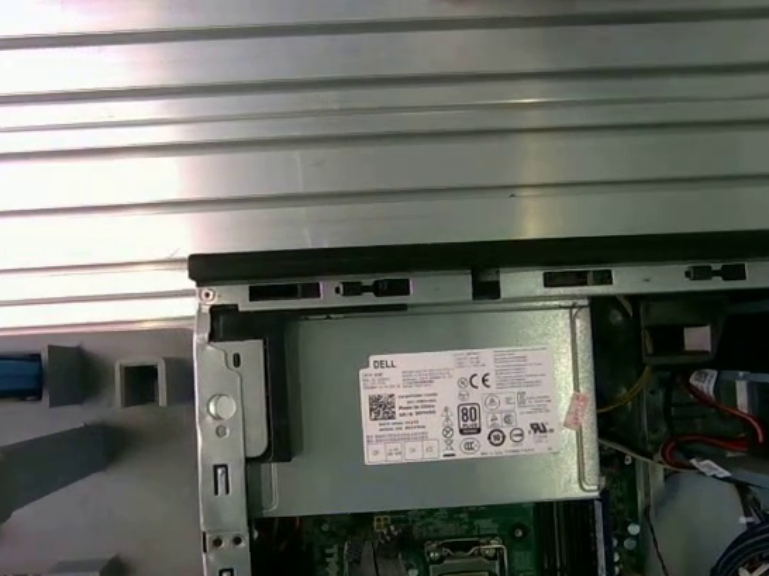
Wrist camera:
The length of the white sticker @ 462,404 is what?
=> Approximately 0.076 m.
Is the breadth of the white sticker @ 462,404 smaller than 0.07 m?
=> Yes.
